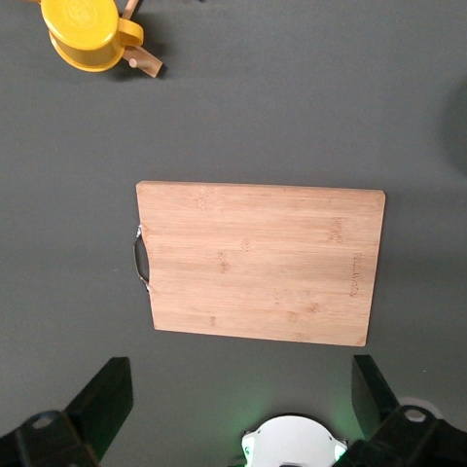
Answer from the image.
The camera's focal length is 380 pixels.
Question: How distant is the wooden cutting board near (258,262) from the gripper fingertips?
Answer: 37.0 centimeters

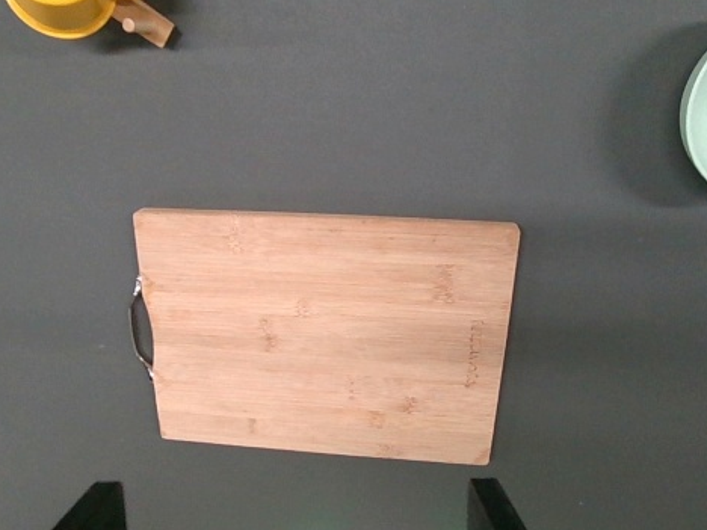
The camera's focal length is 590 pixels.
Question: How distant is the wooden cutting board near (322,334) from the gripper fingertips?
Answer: 37.1 centimeters

